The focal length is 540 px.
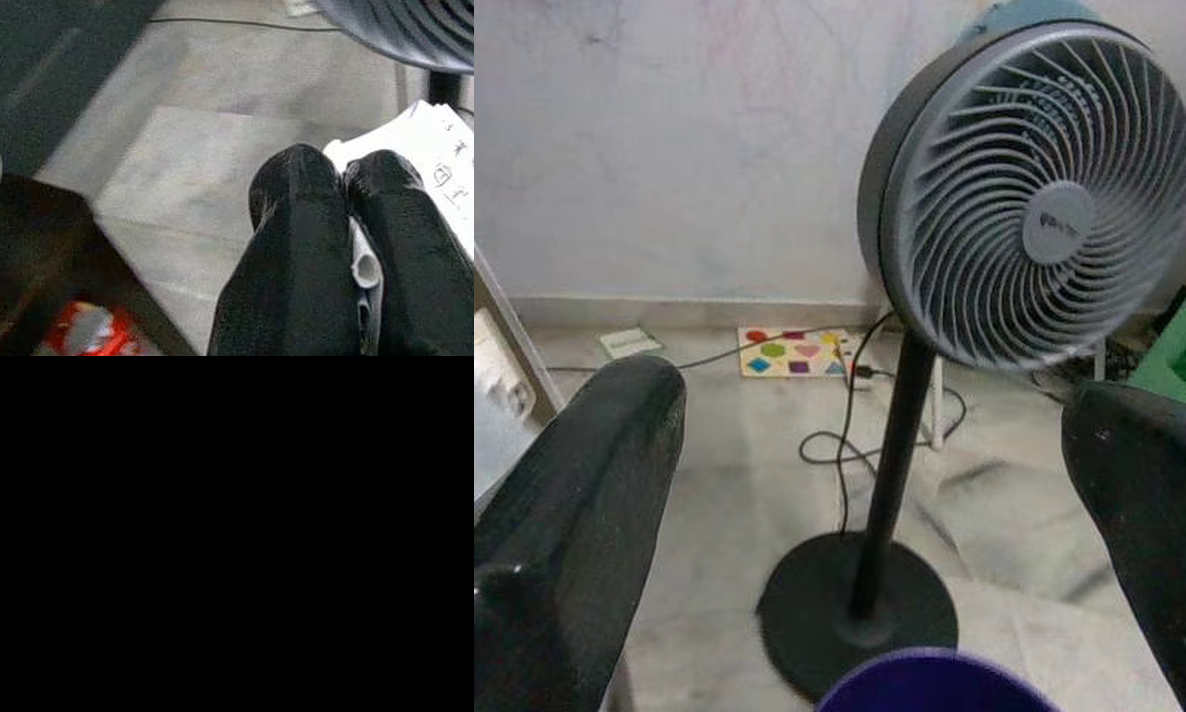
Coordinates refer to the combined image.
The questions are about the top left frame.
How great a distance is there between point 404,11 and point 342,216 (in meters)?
0.28

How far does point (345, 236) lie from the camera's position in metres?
0.07

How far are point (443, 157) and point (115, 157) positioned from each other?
1.05 metres

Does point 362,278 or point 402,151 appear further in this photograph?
point 402,151

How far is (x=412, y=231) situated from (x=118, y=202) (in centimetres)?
101.3

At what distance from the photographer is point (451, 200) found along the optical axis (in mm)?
103

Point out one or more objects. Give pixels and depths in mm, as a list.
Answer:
- red wrapper [89,344]: 770 mm

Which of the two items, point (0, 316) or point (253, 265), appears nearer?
point (253, 265)

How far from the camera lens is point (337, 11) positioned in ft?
1.06

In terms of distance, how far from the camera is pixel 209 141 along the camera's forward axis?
108.9cm

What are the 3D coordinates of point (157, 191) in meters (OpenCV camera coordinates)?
(-0.147, 0.024, 1.041)

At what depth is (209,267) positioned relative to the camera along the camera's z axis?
92.4 centimetres

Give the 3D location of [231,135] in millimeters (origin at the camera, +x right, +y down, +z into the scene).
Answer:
(-10, -86, 1087)

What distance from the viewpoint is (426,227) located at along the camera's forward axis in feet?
0.22

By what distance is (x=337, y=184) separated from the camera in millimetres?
84

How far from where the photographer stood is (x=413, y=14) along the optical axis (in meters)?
0.31

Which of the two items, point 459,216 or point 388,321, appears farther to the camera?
point 459,216

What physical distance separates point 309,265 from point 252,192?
32 mm
